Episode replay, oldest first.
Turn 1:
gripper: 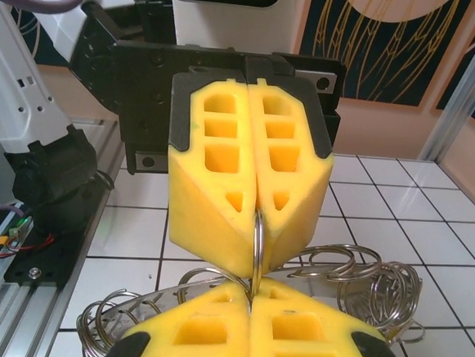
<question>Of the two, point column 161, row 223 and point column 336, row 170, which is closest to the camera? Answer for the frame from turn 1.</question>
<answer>Point column 161, row 223, I think.</answer>
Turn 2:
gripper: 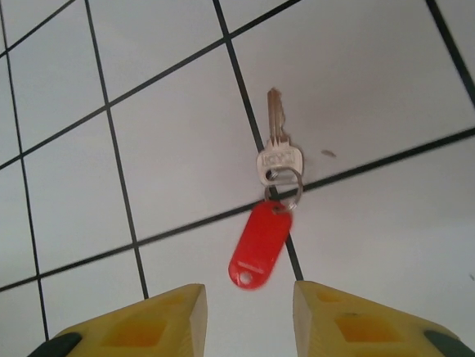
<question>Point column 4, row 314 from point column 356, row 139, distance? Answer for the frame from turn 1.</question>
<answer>Close to 28.6 inches.</answer>
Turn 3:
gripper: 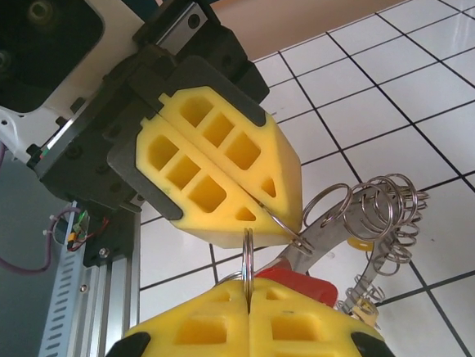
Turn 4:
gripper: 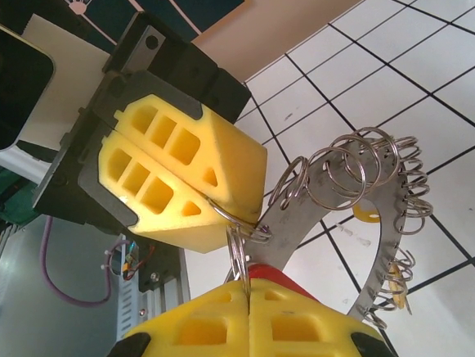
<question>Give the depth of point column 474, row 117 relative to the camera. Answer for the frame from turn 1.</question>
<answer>It's 27.8 inches away.</answer>
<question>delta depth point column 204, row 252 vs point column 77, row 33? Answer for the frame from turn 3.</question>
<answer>Around 11.5 inches, I think.</answer>
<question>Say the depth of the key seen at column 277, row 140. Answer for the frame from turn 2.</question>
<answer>About 6.8 inches.</answer>
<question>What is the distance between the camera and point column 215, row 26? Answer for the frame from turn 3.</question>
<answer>5.9 inches or so.</answer>
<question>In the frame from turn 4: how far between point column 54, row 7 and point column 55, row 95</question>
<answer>Looks like 2.9 inches.</answer>
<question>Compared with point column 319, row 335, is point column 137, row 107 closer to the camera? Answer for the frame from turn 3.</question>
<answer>No</answer>
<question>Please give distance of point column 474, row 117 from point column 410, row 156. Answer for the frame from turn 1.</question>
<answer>Roughly 6.3 inches.</answer>
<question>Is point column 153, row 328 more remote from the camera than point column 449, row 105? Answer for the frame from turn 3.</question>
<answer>No</answer>
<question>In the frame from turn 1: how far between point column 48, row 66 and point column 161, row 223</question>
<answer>About 15.8 inches.</answer>
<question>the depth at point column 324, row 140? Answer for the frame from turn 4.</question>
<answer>About 18.1 inches.</answer>
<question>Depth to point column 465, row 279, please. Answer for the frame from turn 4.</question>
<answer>Somewhere near 10.9 inches.</answer>
